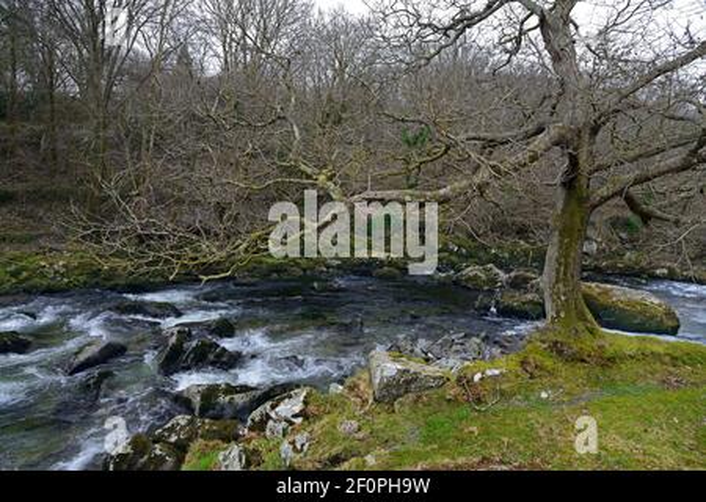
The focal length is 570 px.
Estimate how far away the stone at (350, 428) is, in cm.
619.1
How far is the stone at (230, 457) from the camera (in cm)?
595.7
